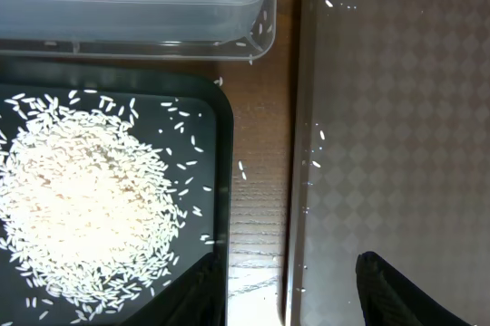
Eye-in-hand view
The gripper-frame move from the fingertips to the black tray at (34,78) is 14.9 centimeters to the left, 4.2 centimeters up and 10.6 centimeters forward.
